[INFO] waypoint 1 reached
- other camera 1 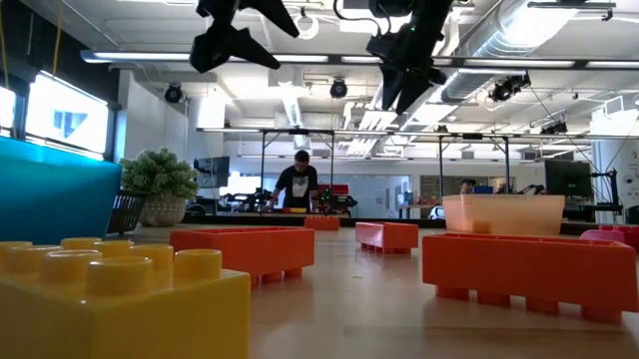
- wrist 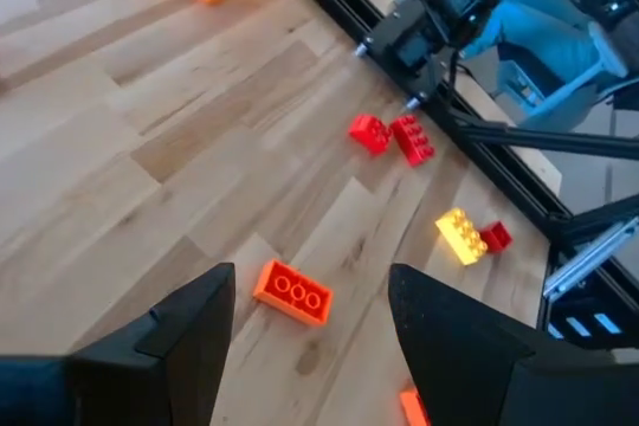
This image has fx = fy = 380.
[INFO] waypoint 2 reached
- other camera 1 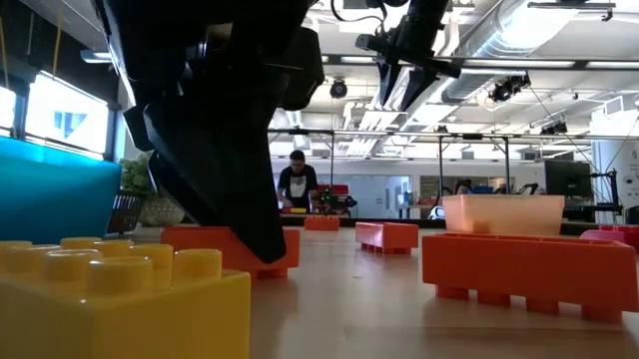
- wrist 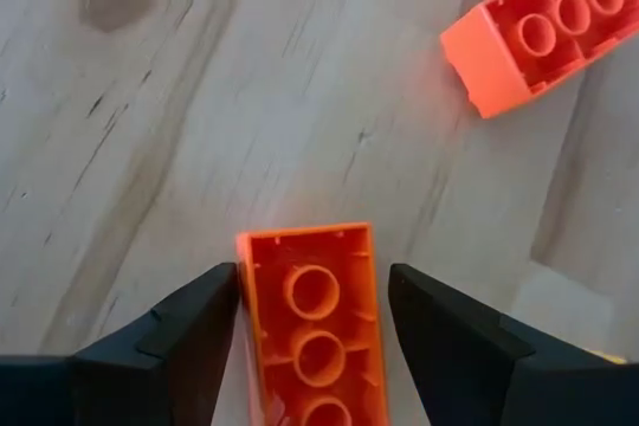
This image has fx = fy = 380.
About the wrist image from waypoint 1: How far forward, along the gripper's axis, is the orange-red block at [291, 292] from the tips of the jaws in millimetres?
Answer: Something like 189 mm.
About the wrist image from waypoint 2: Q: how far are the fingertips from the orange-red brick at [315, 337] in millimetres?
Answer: 19 mm away.
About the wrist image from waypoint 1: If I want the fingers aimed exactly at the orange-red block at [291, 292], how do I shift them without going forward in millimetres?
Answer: You'd go 4 mm left and 116 mm down.
